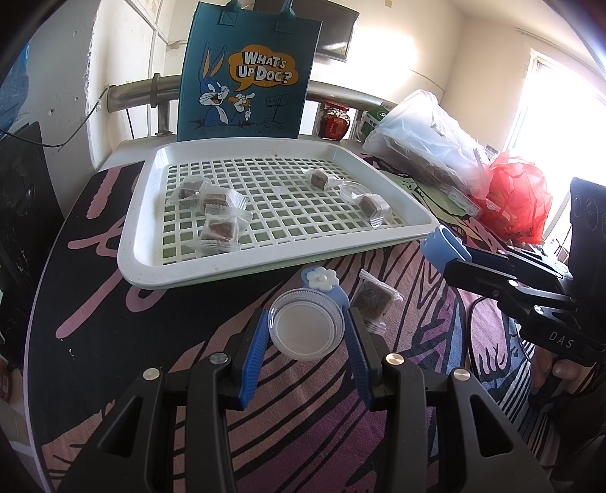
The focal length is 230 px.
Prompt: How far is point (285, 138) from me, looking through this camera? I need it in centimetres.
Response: Around 34.6cm.

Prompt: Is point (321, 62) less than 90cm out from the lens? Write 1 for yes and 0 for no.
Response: 0

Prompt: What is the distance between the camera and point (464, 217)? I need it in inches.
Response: Around 14.8in.

